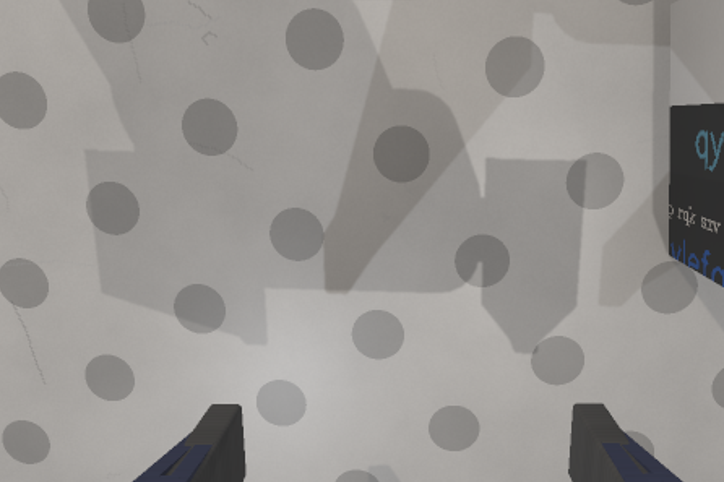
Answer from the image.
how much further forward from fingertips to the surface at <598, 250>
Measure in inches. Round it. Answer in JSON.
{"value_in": 2}
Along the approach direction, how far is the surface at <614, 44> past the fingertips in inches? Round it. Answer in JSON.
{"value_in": 2}
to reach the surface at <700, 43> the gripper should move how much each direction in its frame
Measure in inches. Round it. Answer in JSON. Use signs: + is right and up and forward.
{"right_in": 3, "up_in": 4, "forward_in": 1}
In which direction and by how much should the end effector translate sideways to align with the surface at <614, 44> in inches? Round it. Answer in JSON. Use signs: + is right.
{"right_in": 2}
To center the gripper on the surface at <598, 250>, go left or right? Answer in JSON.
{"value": "right"}
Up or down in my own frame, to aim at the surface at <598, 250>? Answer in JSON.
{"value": "up"}
